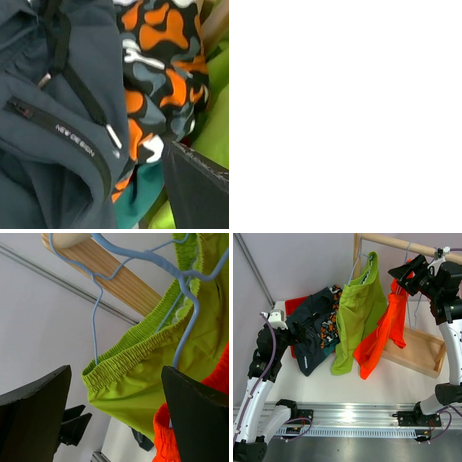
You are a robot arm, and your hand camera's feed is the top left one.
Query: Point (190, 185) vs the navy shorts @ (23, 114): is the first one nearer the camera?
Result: Yep
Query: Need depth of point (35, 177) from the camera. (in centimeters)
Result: Its depth is about 29.0 centimeters.
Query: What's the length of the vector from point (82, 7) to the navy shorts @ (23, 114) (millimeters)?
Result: Roughly 168 millimeters in a straight line.
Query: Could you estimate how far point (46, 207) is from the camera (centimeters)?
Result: Point (46, 207) sits about 28.6 centimeters away.
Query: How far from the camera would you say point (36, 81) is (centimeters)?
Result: I'd estimate 32.1 centimeters.
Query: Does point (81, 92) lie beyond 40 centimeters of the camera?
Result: Nope
